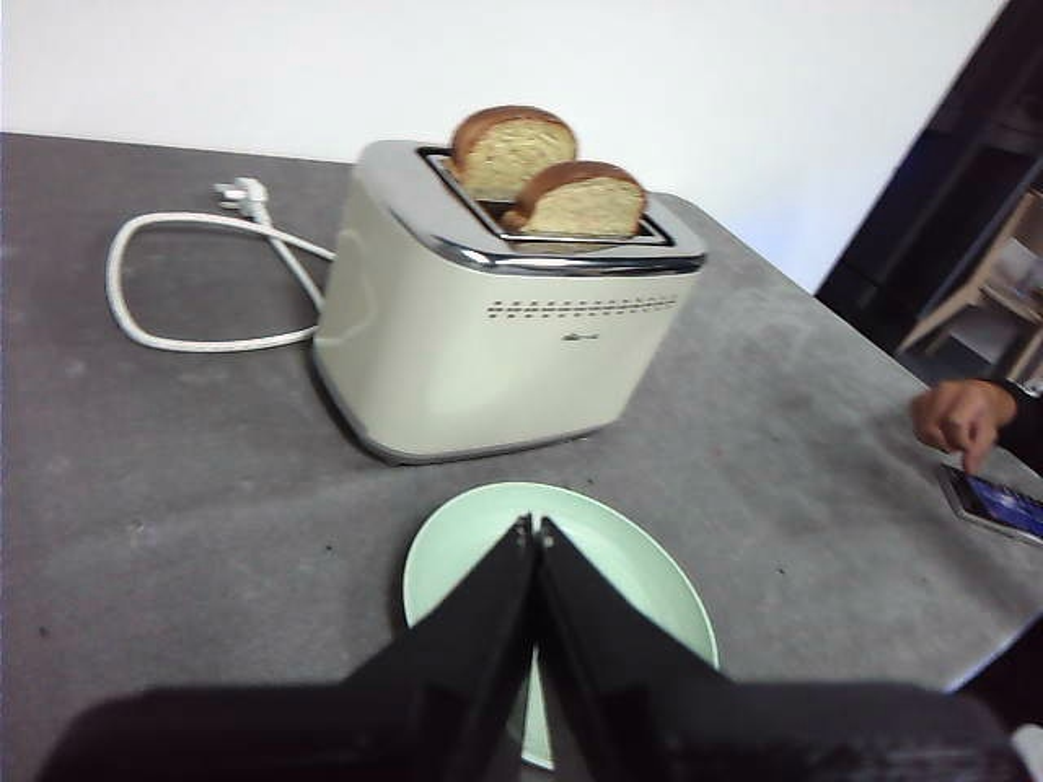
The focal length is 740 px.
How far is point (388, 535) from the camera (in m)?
0.47
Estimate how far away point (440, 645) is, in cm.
8.6
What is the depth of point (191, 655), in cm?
37.2
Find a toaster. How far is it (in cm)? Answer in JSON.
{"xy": [473, 338], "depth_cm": 44.9}
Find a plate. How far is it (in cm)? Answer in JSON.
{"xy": [465, 528], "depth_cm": 48.2}
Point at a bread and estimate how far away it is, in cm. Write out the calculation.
Position in the image: (506, 142)
Edge pixels: (458, 180), (552, 116)
Size in the image = sqrt((552 - 458)**2 + (180 - 116)**2) = 114 px
Actual size ~ 8.1 cm
Depth = focal length * actual size / size in the image = 740 * 8.1 / 114 = 52.6 cm
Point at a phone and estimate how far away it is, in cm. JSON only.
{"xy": [980, 500], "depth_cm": 77.4}
